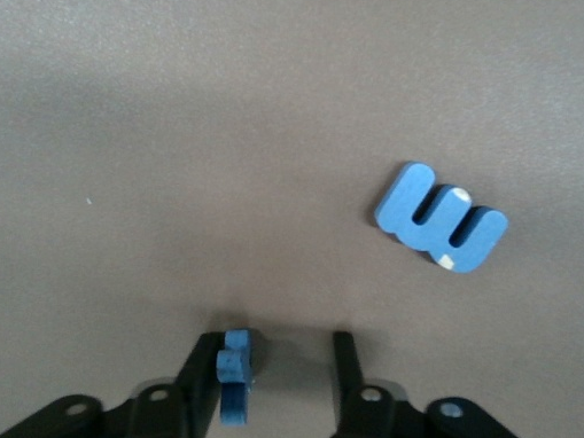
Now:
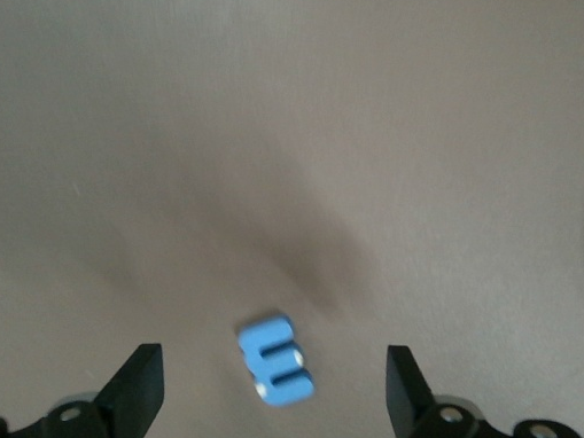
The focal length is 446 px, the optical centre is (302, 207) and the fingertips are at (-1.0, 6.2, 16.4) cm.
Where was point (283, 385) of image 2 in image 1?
[464, 237]
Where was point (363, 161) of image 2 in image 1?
out of view
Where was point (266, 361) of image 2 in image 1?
[425, 224]
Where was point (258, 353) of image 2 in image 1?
[410, 221]
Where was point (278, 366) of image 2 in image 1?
[444, 221]
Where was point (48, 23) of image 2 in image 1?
out of view
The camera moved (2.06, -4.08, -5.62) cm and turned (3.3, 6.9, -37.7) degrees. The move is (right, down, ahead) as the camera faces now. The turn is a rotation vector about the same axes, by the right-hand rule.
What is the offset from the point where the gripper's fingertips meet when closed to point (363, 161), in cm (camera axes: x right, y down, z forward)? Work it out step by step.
Same point in image 1: out of view, so can't triangulate
Depth ≈ 19.3 cm
Right of the camera = (x - centre x) * depth / focal length = (363 - 302) * 19.3 / 446 = 2.6 cm
Down from the camera = (y - centre y) * depth / focal length = (161 - 207) * 19.3 / 446 = -2.0 cm
Offset = (right, down, depth) - fingertips = (2.6, -2.0, 19.3) - (-1.0, 6.2, 16.4) = (3.6, -8.2, 2.9) cm
Between the fingers? no
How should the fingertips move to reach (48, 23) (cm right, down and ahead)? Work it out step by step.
Same point in image 1: out of view, so can't triangulate
Depth ≈ 18.6 cm
Right of the camera ≈ -10.7 cm
Down from the camera ≈ -7.8 cm
Offset = (right, down, depth) - fingertips = (-10.7, -7.8, 18.6) - (-1.0, 6.2, 16.4) = (-9.7, -14.0, 2.2) cm
Between the fingers? no
